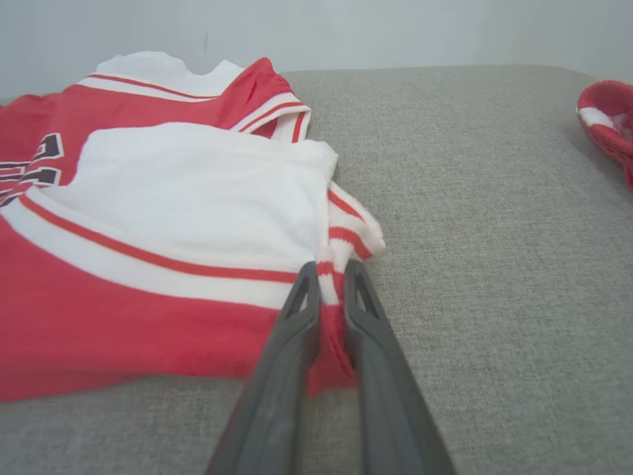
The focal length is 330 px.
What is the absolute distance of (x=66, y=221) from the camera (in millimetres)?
147

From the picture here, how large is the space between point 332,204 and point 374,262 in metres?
0.030

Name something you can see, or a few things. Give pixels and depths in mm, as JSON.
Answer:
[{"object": "garment", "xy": [120, 264], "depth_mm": 133}]

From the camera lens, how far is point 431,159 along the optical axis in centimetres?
18.9

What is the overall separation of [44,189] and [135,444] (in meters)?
0.133

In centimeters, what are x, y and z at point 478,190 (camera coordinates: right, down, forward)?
(8.6, -2.5, 16.7)

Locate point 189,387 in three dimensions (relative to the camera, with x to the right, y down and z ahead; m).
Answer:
(-0.042, 0.050, 0.108)

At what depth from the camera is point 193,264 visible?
5.14 inches

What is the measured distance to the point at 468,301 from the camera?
121 millimetres

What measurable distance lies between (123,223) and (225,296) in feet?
0.204

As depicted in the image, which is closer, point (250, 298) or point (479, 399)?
point (479, 399)

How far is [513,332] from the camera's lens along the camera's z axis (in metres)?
0.111

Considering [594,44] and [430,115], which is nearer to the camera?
[430,115]

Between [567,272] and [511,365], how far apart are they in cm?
5.5

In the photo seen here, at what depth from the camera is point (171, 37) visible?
502 mm

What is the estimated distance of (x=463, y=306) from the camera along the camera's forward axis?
0.120 m

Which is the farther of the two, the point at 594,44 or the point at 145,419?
the point at 594,44

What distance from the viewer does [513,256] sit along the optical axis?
0.442 feet
